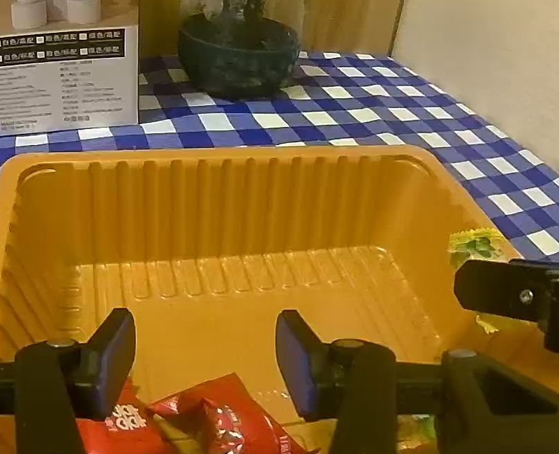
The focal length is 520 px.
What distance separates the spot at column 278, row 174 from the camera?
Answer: 31.5 cm from the camera.
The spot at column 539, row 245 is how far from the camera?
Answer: That's 40.4 cm.
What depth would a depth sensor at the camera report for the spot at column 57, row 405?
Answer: Roughly 7.5 cm from the viewpoint.
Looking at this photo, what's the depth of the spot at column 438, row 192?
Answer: It's about 32.3 cm away.
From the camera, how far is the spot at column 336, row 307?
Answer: Looks like 31.2 cm.
